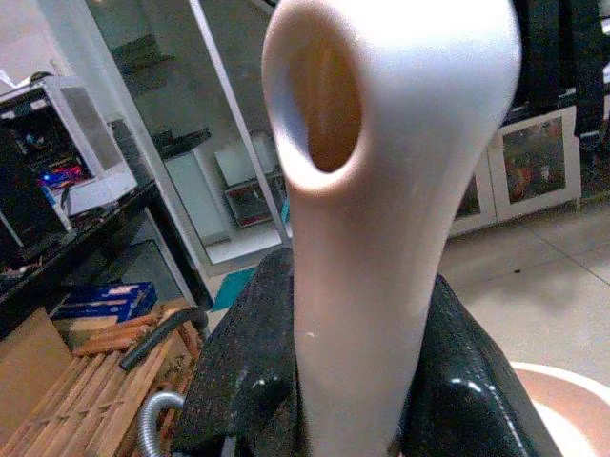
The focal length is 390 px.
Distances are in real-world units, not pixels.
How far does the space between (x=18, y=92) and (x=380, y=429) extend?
1.66 metres

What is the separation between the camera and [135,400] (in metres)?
0.80

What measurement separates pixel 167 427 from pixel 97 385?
0.18 m

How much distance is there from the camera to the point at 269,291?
0.227 feet

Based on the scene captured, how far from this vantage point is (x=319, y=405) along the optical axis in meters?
0.06

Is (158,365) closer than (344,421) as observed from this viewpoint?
No

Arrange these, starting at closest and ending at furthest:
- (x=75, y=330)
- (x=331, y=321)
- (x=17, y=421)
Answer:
(x=331, y=321), (x=17, y=421), (x=75, y=330)

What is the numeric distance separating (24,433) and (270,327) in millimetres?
1035

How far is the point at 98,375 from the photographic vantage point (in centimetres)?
89.9

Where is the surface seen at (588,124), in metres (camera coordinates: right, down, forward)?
(0.541, -0.200, 0.734)

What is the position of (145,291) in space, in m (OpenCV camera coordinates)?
(-0.527, 0.208, 1.268)

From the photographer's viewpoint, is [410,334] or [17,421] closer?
[410,334]

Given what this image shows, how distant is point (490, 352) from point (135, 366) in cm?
96.0

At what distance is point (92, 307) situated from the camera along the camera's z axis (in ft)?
3.91

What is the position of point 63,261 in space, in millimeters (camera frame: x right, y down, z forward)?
(-673, 91, 1069)

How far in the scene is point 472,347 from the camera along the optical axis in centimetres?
6.1

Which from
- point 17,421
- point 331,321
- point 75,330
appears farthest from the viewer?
point 75,330

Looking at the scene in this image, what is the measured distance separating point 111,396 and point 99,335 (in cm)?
25.6

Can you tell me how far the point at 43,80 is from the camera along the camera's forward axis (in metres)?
1.28

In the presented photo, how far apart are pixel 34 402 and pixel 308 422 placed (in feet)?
3.65

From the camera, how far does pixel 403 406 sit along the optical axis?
0.203ft

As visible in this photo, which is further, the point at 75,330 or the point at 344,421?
the point at 75,330

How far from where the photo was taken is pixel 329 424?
6.2cm
